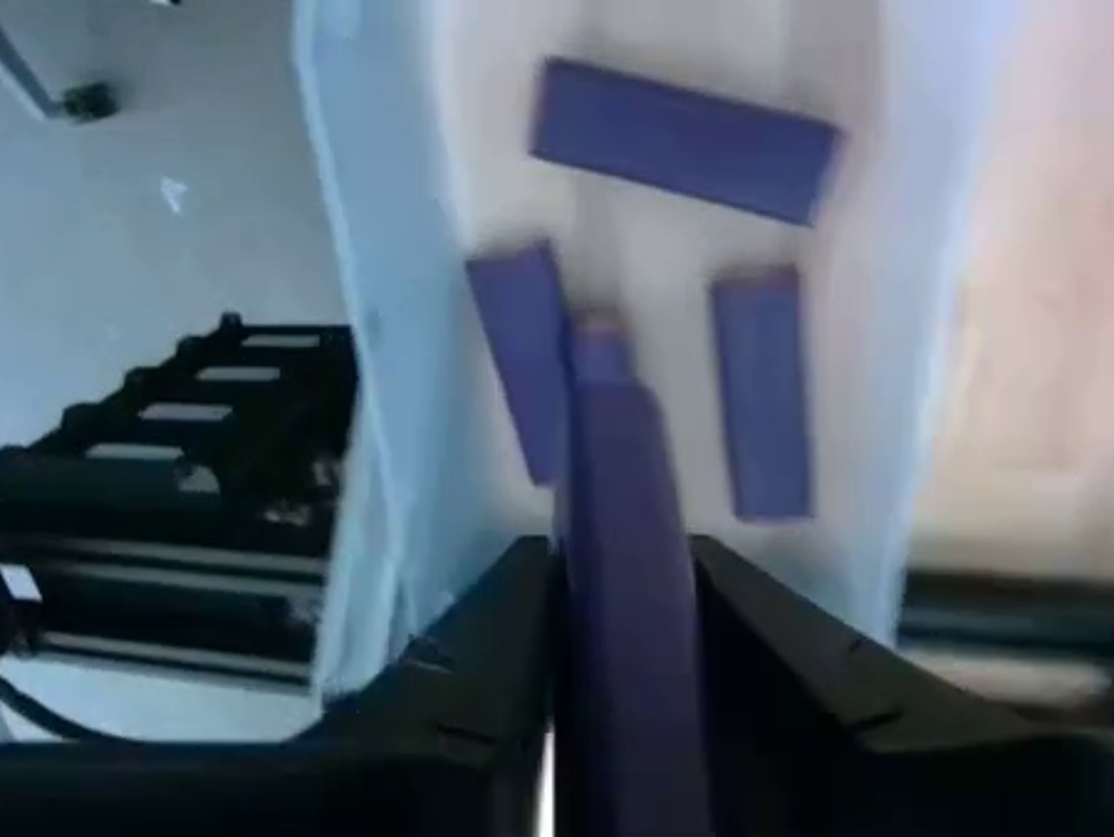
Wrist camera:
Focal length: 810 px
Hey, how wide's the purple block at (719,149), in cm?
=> 2.3
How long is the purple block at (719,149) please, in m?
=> 0.073
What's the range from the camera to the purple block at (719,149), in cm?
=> 19.9
